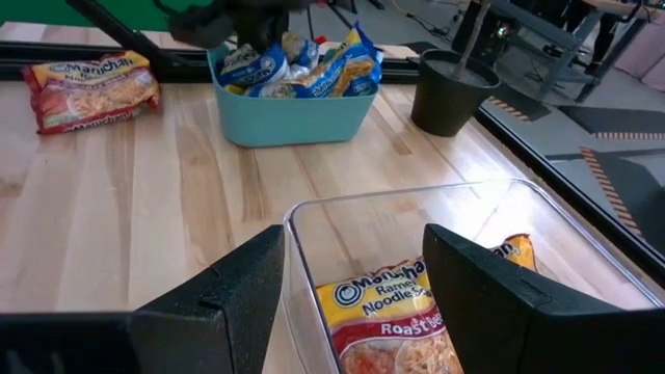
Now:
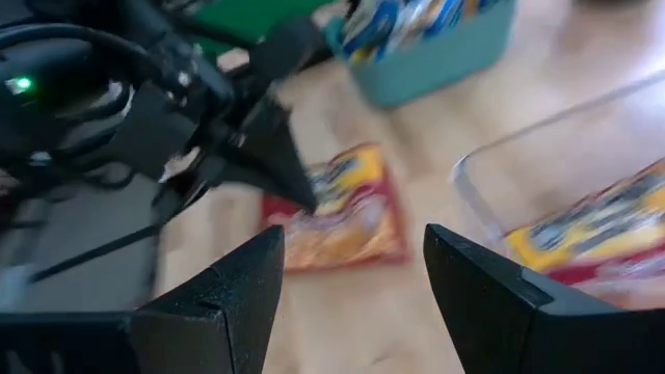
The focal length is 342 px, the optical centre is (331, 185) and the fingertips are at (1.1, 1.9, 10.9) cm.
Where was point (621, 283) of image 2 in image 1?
[393, 339]
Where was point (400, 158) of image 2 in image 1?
[240, 197]
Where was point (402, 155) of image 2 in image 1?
[243, 194]
